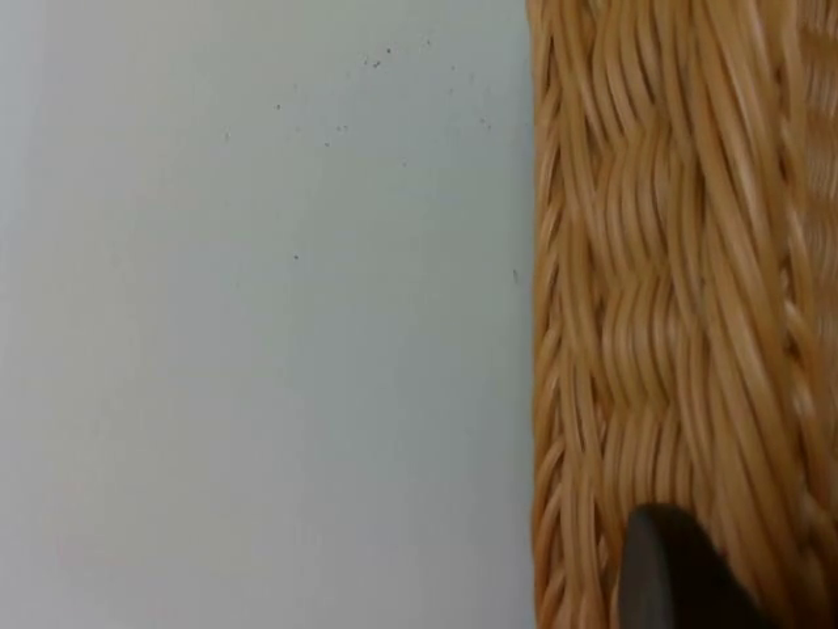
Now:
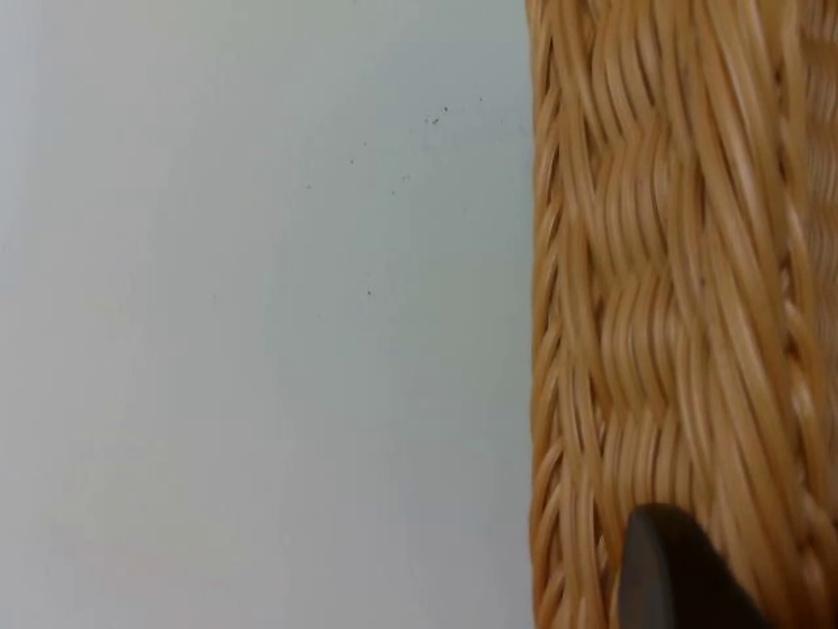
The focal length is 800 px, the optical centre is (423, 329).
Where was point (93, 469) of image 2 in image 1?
out of view
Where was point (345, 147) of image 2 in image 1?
[269, 85]
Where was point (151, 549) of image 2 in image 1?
[39, 537]
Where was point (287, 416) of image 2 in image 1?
[199, 388]
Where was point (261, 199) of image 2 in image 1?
[170, 142]
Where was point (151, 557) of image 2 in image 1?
[39, 546]
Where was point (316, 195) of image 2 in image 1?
[235, 139]
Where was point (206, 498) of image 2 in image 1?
[103, 480]
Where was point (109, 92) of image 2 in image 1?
out of view
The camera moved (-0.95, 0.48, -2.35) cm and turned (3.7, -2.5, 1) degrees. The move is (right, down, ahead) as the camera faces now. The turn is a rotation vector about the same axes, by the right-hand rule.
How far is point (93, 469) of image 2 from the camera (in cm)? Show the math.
In image 1: out of view, so can't triangulate
Depth by eye ≈ 21.4 cm
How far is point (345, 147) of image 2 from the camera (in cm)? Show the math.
In image 1: (269, 85)
Lens distortion: small
Corrected for the turn = (269, 85) rotated by (-3.7, 2.5, -1) degrees = (304, 144)
Disparity in x = 304 − 345 = -41 px
Pixels from centre = 304 − 423 = -119 px
Depth = (focal length × move right − pixels from centre × move ahead) / disparity = (800 × (-0.95) − (-119) × (-2.35)) / (-41) = (-760 − 279.65) / (-41) = -1039.65 / (-41) = 25.4 cm
